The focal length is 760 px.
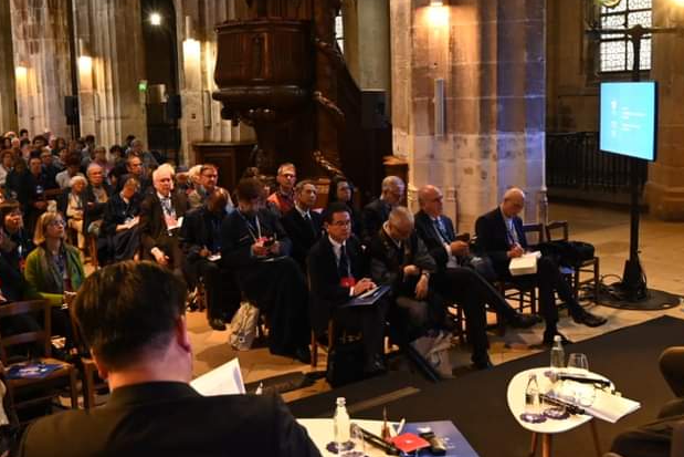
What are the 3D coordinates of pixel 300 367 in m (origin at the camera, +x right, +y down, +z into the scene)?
(-0.31, 1.01, 5.63)

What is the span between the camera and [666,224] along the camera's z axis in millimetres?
10615

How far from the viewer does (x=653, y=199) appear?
11.2 m

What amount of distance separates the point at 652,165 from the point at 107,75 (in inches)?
449

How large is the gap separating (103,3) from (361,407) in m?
14.5

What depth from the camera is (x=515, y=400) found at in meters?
3.54

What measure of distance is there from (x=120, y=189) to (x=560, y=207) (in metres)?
7.33

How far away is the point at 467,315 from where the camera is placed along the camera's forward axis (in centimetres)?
548

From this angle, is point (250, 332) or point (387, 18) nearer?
point (250, 332)

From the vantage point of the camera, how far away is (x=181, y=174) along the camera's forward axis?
865 centimetres

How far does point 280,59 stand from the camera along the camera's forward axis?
8283 mm

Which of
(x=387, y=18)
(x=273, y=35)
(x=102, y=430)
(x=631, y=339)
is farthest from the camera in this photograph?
(x=387, y=18)

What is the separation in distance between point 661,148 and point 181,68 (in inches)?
315

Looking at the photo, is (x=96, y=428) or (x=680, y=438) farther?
(x=680, y=438)

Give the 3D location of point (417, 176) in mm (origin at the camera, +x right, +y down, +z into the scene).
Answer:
(830, -582, 8456)

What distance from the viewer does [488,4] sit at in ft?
25.4

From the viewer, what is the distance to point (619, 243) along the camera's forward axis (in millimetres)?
9400

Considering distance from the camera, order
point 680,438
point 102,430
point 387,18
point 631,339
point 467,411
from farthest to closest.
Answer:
point 387,18 > point 631,339 > point 467,411 > point 680,438 > point 102,430

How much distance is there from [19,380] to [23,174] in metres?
6.09

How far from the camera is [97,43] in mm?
16888

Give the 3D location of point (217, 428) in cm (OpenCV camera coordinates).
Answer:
(-24, 38, 148)

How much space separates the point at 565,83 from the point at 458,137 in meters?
9.66

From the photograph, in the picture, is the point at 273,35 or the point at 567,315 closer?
the point at 567,315
